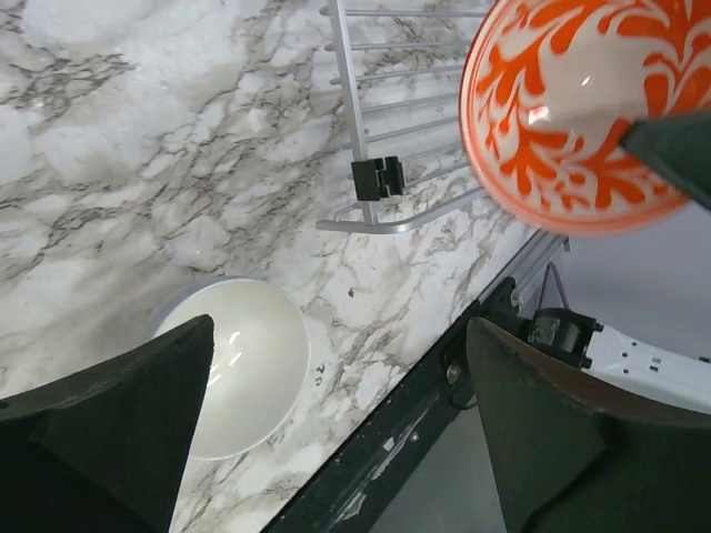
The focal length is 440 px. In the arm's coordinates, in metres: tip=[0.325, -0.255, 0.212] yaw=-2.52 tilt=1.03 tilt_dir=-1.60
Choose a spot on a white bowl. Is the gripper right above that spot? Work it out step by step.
White bowl: at (239, 378)
Where the gripper would land: (139, 274)
Gap right in the picture ≈ 0.069 m
Gap up in the picture ≈ -0.090 m
Picture right, in the arm's axes = (cos(yaw), sin(yaw)) = (cos(-2.52), sin(-2.52)) = (-0.813, -0.582)
Picture up, in the arm's axes = (-sin(yaw), cos(yaw)) = (0.582, -0.813)
Move = gap right × picture right + gap up × picture up = 0.069 × (-0.813, -0.582) + (-0.090) × (0.582, -0.813) = (-0.108, 0.033) m
Target = tip + move = (0.325, -0.255) + (-0.108, 0.033) = (0.217, -0.222) m
Distance to move = √((-0.108)² + 0.033²) = 0.113 m
Lined up (within 0.02 m)? 0.113 ≥ 0.02, so no
